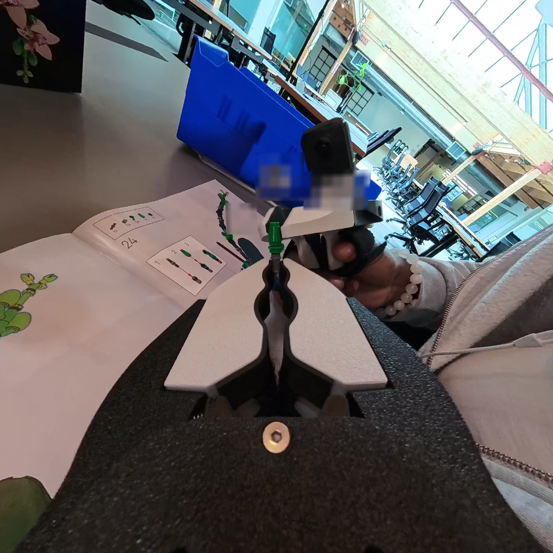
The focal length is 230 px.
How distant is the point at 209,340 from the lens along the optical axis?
0.077 m

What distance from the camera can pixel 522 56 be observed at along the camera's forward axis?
396.7 cm

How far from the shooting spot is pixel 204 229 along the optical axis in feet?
0.753

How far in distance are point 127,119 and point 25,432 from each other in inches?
12.74

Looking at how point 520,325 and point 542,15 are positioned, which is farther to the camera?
point 542,15

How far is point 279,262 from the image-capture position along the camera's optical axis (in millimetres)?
124

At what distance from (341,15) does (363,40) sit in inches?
27.95

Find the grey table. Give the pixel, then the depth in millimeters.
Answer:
[90,134], 224 millimeters

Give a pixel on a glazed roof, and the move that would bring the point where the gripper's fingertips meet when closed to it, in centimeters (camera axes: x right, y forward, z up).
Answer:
(492, 47), offset (400.5, 416.0, 423.6)

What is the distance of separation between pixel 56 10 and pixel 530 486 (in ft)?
1.538

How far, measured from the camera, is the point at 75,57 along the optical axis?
0.230m

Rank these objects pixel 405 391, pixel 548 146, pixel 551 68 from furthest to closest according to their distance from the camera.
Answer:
pixel 548 146 → pixel 551 68 → pixel 405 391

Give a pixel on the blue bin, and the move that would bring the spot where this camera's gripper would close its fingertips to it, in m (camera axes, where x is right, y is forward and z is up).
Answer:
(239, 125), offset (-0.045, 0.138, 0.175)

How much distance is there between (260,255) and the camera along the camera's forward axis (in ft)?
0.834

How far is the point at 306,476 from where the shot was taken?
4.4 centimetres

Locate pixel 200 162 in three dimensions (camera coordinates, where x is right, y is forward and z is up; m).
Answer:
(-0.104, 0.315, 0.155)

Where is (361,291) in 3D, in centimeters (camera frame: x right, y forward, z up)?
(8.1, 22.0, -1.4)

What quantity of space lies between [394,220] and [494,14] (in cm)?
365.5

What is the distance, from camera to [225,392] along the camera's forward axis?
65mm

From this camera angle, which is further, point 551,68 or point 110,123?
point 551,68
